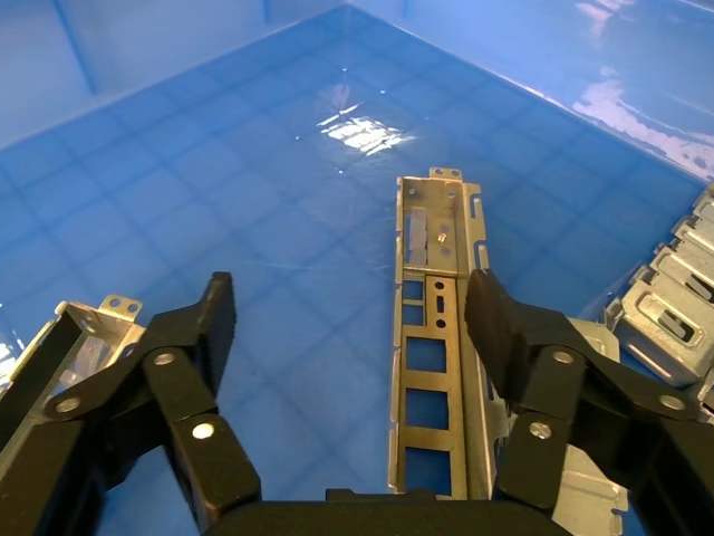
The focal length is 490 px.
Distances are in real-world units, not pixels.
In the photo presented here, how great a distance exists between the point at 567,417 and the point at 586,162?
0.651 feet

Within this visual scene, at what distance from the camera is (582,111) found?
0.280 m

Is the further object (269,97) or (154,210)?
(269,97)

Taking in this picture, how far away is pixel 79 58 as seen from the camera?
25.2cm

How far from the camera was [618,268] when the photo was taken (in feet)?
0.719

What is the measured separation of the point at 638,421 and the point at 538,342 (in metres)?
0.027

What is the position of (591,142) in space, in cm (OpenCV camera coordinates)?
(12.5, -6.7, 26.9)

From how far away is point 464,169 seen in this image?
25.3 cm

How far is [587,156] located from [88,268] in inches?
9.90

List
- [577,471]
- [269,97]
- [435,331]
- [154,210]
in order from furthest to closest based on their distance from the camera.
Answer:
[269,97] > [154,210] > [435,331] > [577,471]

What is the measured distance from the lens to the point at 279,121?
27.0 centimetres

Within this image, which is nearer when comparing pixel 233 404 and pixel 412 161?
pixel 233 404

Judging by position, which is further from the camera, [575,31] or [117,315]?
[575,31]

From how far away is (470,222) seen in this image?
7.69 inches

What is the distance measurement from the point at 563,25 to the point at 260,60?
0.576 feet

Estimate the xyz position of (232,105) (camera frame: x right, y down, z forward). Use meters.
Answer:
(-0.072, -0.094, 0.277)

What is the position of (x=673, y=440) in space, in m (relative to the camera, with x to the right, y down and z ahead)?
(0.059, 0.032, 0.094)

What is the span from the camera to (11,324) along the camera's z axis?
185 mm

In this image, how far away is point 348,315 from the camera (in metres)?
0.197

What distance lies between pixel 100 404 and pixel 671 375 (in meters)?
0.185

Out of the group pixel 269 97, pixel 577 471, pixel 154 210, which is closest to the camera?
pixel 577 471

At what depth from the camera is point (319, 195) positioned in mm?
236

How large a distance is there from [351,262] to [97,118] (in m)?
0.174
